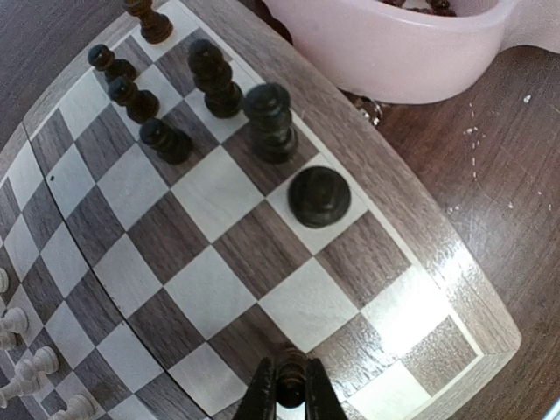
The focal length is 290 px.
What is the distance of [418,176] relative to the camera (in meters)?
0.141

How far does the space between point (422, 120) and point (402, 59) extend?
4.1 centimetres

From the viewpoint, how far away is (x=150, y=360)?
119mm

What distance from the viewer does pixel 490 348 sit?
11.2 centimetres

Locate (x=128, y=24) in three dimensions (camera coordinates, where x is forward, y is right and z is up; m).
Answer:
(0.127, -0.092, 0.112)

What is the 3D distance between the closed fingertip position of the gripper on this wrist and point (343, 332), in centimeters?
3.2

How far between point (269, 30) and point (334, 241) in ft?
0.343

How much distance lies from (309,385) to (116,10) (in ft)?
0.835

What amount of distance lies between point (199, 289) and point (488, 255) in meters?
0.151

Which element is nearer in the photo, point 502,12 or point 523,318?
point 502,12

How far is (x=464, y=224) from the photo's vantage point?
0.139 m

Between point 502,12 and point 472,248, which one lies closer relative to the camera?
point 502,12

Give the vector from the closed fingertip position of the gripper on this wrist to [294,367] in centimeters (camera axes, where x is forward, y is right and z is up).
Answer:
(0.5, 0.1, -0.1)

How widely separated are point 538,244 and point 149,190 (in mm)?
219

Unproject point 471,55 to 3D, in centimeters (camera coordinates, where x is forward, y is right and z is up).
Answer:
(10.8, 8.8, 7.8)

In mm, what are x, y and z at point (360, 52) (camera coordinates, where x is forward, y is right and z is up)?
(115, 32, 74)

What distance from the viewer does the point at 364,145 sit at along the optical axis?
11.9 centimetres

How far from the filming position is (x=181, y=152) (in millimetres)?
116

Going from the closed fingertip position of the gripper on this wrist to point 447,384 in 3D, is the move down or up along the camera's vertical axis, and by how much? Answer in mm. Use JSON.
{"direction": "down", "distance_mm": 27}

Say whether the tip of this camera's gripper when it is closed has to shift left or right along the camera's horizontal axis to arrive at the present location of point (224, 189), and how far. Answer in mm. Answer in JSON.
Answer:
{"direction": "left", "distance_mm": 28}

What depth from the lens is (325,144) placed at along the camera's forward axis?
120 millimetres

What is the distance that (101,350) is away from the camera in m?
0.120

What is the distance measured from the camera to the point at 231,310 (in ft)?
0.388

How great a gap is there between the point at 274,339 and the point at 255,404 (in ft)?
0.172
